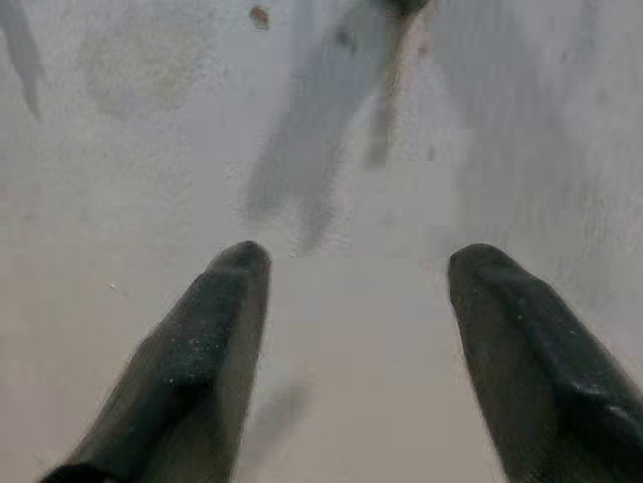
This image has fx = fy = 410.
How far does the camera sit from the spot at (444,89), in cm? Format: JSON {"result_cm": 13.6}
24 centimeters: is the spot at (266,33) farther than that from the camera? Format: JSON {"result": false}
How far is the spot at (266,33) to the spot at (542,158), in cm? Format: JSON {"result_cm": 10.1}
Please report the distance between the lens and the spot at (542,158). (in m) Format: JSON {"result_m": 0.133}
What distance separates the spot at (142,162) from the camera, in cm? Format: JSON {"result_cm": 18.0}
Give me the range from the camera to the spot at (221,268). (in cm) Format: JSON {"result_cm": 8.5}
